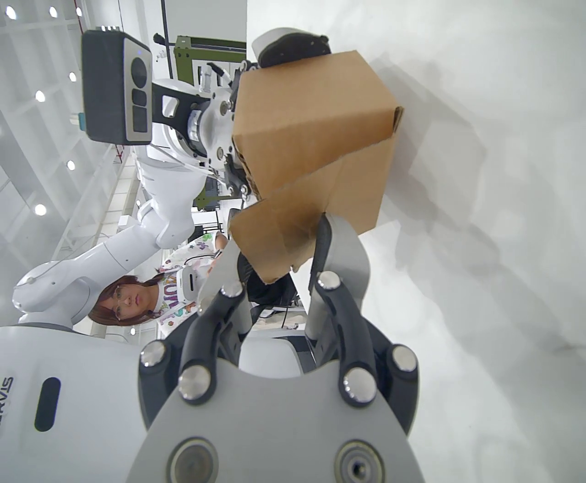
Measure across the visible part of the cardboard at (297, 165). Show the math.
Actual size ≈ 7.9 cm
Edges: (244, 164), (388, 169)
Size in the image = √((388 − 244)² + (169 − 164)²) = 144 px
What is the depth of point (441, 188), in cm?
12.7
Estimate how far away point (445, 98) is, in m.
0.12
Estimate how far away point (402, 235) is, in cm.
16.2
